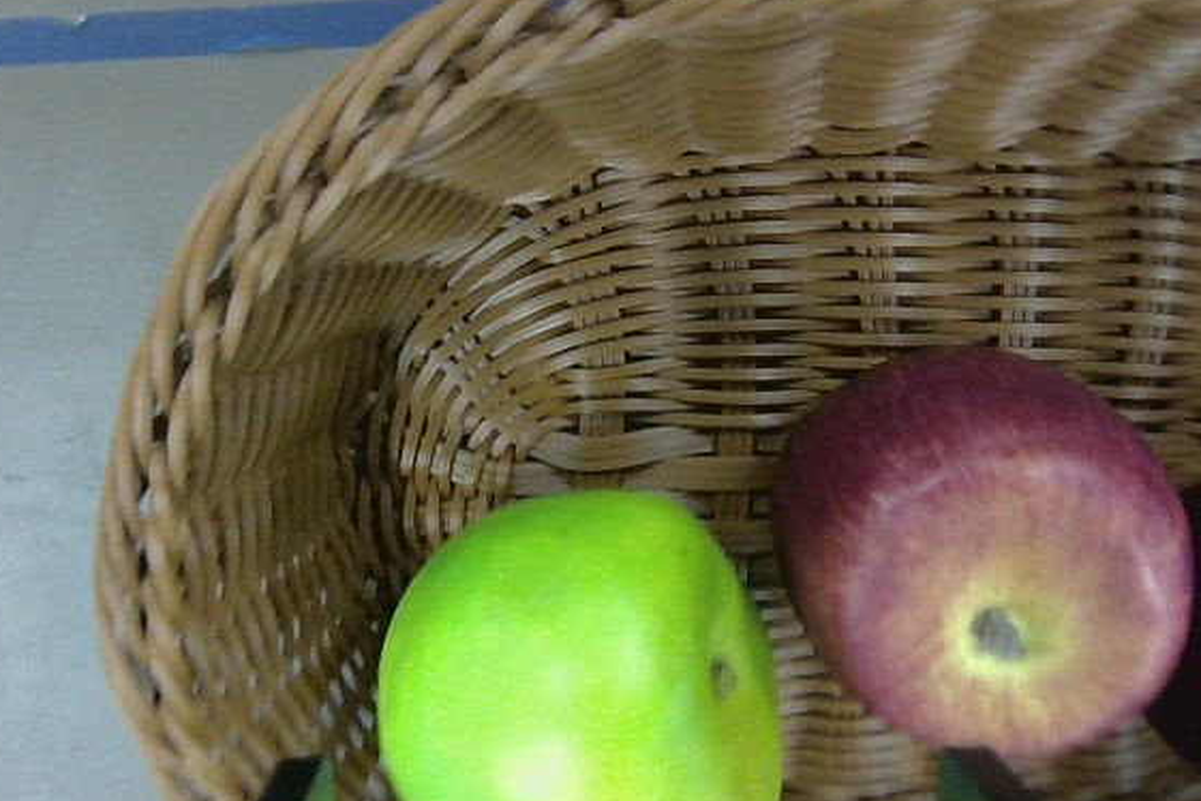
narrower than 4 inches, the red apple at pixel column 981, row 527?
Yep

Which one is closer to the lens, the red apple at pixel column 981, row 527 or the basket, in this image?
Going with the red apple.

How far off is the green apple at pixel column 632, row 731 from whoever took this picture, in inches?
That's 7.1 inches.

